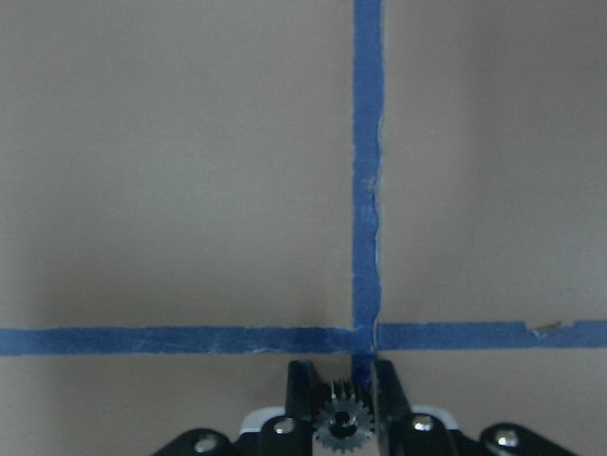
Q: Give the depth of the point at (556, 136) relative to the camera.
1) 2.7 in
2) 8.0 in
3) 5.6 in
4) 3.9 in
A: 3
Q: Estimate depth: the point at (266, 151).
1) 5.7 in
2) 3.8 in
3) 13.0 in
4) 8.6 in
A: 1
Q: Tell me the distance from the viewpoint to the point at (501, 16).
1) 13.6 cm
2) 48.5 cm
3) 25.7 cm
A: 1
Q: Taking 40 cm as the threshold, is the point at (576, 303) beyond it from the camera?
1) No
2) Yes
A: 1
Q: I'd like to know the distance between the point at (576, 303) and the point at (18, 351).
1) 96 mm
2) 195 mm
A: 2
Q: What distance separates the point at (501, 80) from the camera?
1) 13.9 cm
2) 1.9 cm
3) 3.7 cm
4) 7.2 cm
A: 1
